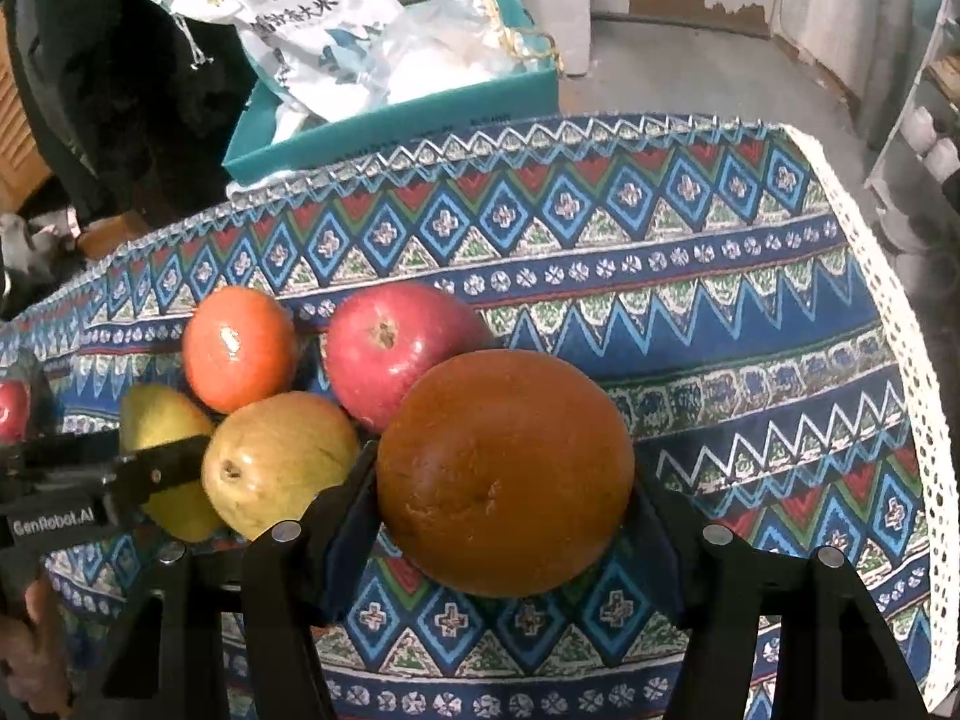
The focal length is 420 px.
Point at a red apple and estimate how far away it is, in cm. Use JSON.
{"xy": [394, 348], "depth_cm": 15.2}
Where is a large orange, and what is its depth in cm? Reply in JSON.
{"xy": [506, 470], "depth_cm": 8.1}
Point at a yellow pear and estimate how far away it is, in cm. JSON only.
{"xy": [278, 460], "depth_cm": 12.2}
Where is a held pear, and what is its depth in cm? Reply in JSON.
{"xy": [161, 419], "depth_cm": 14.2}
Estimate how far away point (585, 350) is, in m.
0.199
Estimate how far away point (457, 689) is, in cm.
13.2
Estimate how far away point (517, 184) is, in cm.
23.3
